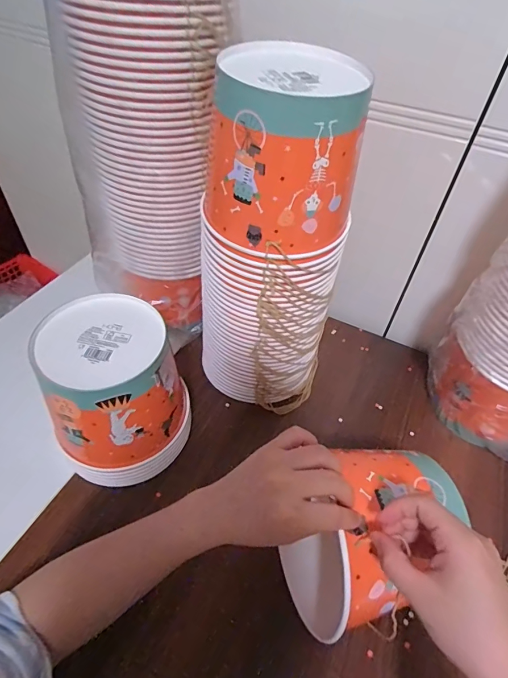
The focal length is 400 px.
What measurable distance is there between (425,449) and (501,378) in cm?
15.2

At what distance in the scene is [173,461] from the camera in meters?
0.498

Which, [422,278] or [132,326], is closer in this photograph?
[132,326]

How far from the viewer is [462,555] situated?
25.0 cm

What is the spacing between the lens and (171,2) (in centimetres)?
34.5

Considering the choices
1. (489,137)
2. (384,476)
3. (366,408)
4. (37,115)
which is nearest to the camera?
(384,476)

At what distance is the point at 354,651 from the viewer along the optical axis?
15.09 inches

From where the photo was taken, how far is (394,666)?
0.378 metres

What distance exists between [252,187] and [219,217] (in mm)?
58

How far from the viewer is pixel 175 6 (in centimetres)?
34.8

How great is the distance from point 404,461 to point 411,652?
0.188 metres

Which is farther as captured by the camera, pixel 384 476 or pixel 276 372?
pixel 276 372

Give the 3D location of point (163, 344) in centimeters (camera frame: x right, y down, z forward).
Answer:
(-9.0, 0.5, 39.7)

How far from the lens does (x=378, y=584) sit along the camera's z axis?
314 millimetres

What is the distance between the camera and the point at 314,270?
40.6cm

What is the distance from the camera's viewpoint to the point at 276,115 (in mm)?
303

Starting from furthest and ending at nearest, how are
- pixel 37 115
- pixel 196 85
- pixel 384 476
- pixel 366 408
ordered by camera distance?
pixel 37 115 > pixel 366 408 > pixel 196 85 > pixel 384 476

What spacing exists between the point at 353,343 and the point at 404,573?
0.435 m

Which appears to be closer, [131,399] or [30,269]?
[131,399]

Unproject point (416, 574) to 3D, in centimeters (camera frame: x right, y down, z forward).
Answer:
(10.6, 15.3, 25.9)

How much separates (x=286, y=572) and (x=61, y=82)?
56.5 cm

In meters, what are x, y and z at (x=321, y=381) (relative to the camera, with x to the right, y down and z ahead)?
(0.102, 0.064, 0.595)

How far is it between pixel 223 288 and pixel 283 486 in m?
0.229
